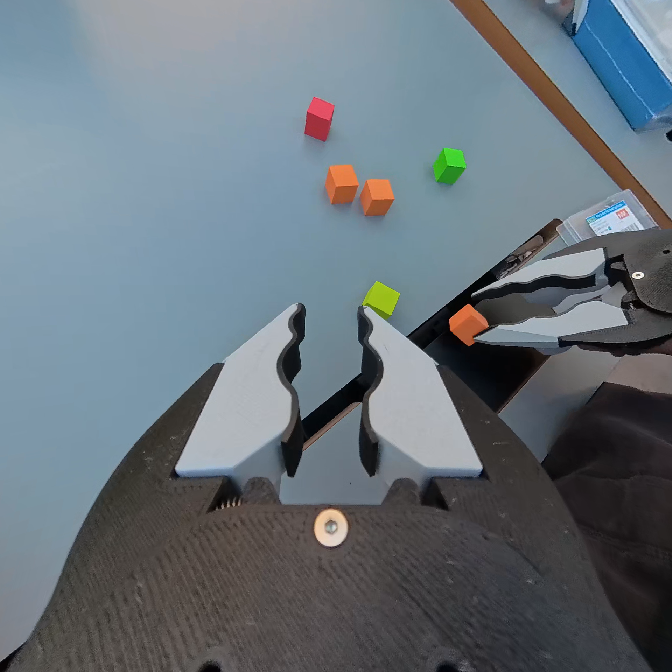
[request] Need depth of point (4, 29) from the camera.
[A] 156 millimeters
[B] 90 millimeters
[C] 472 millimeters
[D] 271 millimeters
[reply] [D] 271 millimeters
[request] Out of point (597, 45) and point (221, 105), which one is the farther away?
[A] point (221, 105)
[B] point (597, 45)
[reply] [B] point (597, 45)
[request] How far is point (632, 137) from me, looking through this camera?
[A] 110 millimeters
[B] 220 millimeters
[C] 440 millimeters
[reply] [C] 440 millimeters
